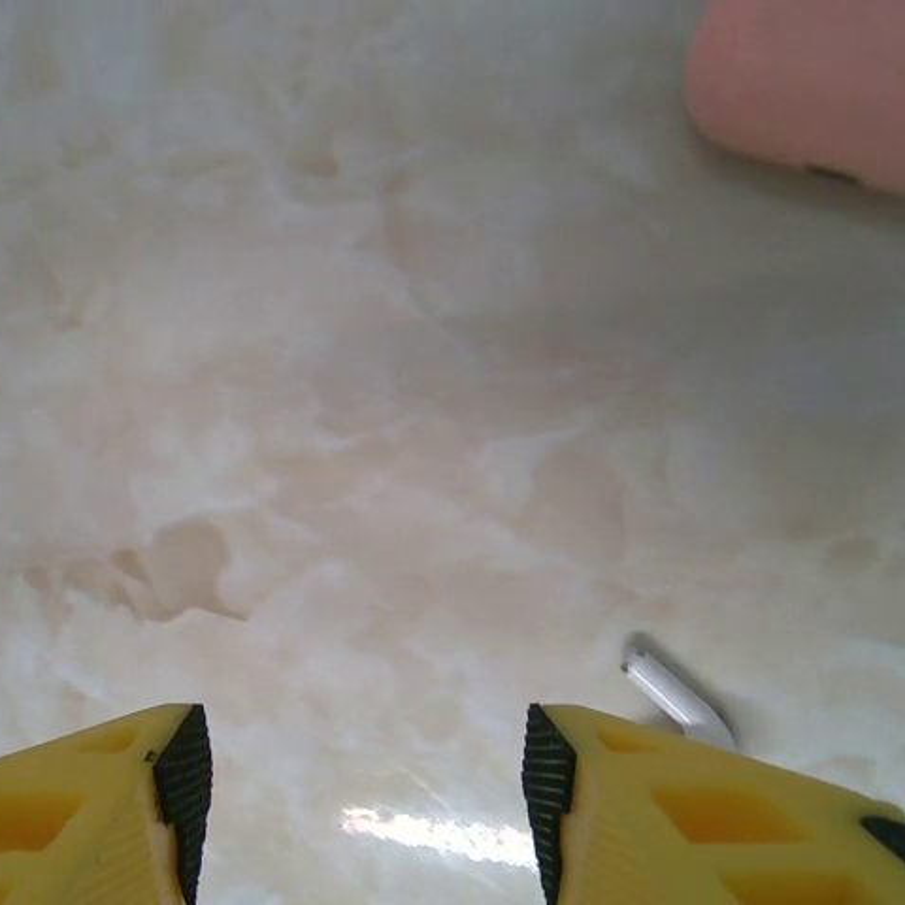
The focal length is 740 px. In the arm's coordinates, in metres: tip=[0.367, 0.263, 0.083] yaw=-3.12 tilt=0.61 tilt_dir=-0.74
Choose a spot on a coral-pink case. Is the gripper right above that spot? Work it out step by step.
Coral-pink case: at (843, 89)
Going straight down, the gripper lands at: (520, 611)
Error right in the picture ≈ 0.056 m
Error up in the picture ≈ 0.091 m
Picture right, in the arm's axes = (cos(yaw), sin(yaw)) = (cos(-3.12), sin(-3.12)) = (-1.000, -0.022)
Picture up, in the arm's axes = (-sin(yaw), cos(yaw)) = (0.022, -1.000)
Move = error right * picture right + error up * picture up = 0.056 * (-1.000, -0.022) + 0.091 * (0.022, -1.000) = (-0.054, -0.092) m
Goal = tip + move = (0.367, 0.263) + (-0.054, -0.092) = (0.313, 0.171) m
Distance to move = sqrt((-0.054)^2 + (-0.092)^2) = 0.107 m
Lined up (within 0.02 m)? 0.107 >= 0.02, so no
